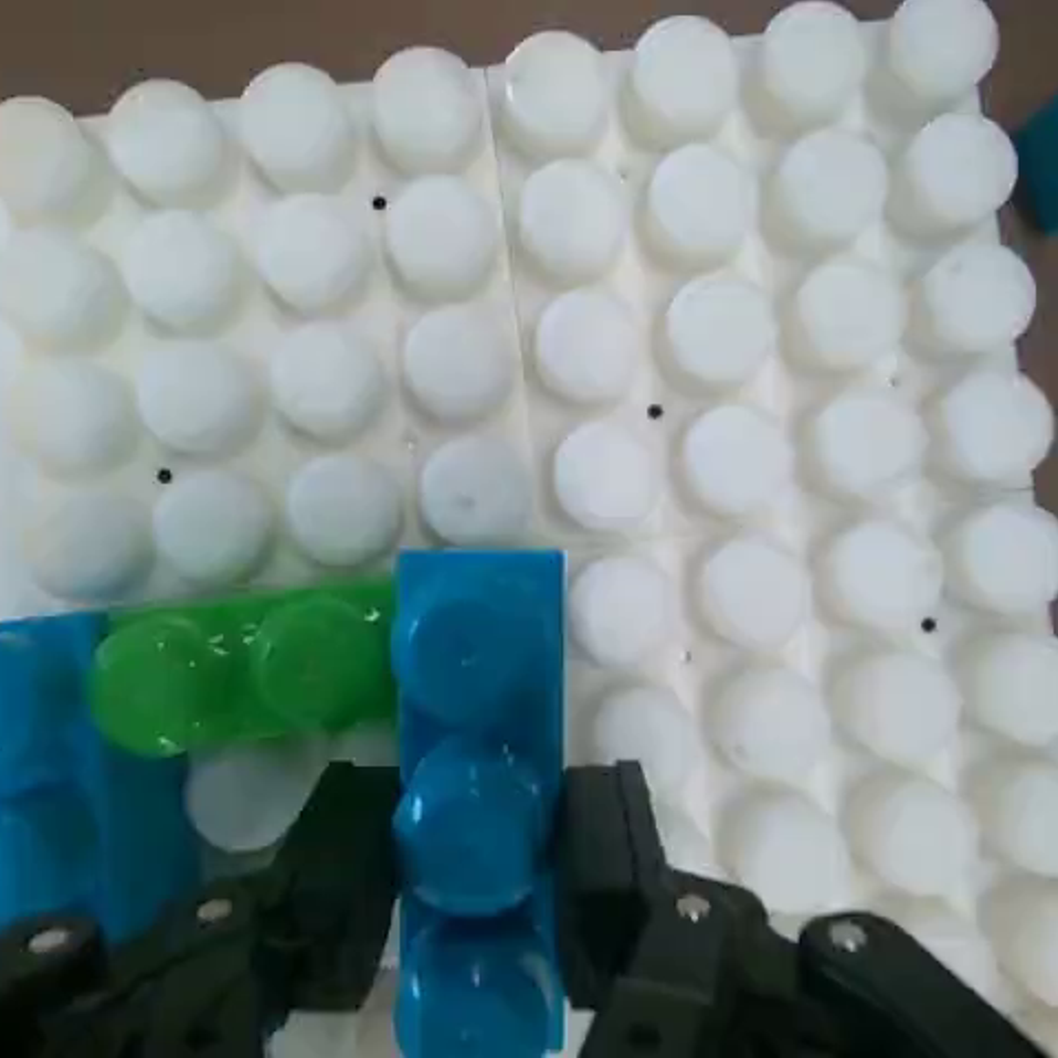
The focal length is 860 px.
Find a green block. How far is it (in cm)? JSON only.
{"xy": [259, 665], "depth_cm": 16.1}
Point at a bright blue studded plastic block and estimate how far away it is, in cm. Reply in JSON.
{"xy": [69, 824], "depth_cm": 16.3}
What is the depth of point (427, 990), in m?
0.125
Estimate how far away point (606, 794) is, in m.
0.134
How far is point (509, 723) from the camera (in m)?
0.133
